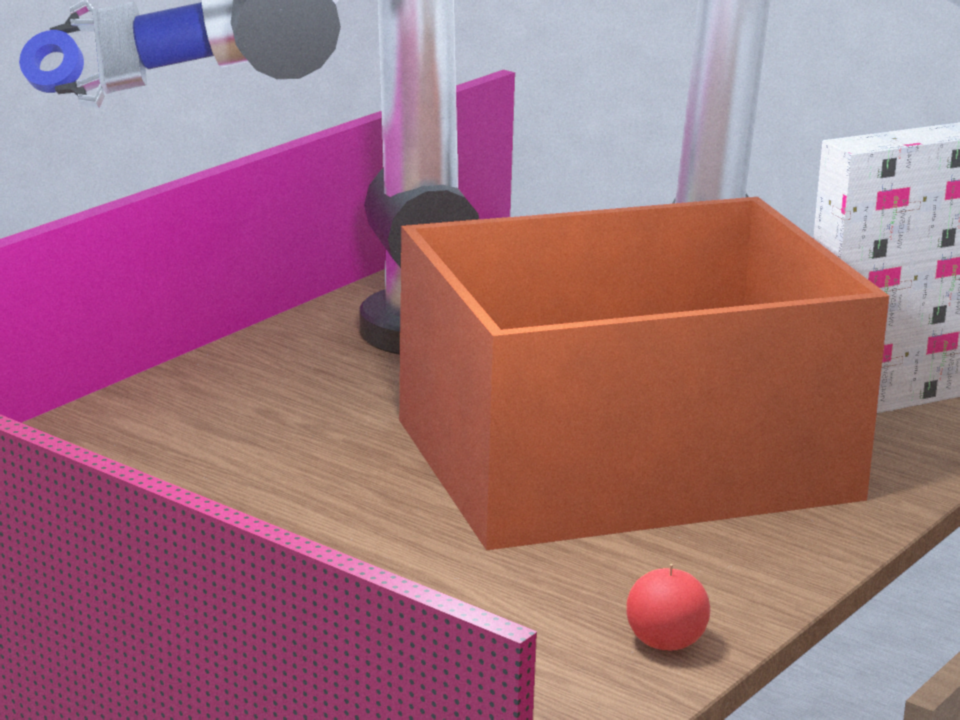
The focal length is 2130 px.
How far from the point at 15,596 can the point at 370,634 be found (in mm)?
410

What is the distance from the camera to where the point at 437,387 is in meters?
2.118

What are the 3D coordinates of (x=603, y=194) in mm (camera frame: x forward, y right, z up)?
(4833, 280, 375)

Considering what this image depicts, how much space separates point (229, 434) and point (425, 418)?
216 millimetres

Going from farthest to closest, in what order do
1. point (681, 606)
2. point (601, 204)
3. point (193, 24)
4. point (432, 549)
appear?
point (601, 204) → point (193, 24) → point (432, 549) → point (681, 606)

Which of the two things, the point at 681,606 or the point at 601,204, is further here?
the point at 601,204

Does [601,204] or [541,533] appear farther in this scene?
[601,204]

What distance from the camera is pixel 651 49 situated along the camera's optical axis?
4.702 metres

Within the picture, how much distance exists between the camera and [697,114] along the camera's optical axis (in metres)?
2.398

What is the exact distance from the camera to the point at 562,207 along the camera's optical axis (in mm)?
4842

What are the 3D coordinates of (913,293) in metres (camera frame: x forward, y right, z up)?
(2.281, 0.464, 0.071)

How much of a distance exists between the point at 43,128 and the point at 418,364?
9.045 feet

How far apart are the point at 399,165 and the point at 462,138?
1.261ft

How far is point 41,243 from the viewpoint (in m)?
2.200

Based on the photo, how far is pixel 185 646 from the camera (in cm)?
170.5

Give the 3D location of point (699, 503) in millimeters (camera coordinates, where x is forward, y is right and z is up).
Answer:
(2068, 213, -139)

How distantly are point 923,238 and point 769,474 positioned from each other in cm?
35.3

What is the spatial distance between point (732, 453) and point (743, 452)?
0.038 feet

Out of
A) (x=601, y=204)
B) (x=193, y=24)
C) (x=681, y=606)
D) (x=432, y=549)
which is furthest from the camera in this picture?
(x=601, y=204)

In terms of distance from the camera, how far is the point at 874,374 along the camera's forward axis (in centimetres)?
207.2

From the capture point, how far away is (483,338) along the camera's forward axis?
195.4 cm

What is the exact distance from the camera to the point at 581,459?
78.98 inches

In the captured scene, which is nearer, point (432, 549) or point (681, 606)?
point (681, 606)
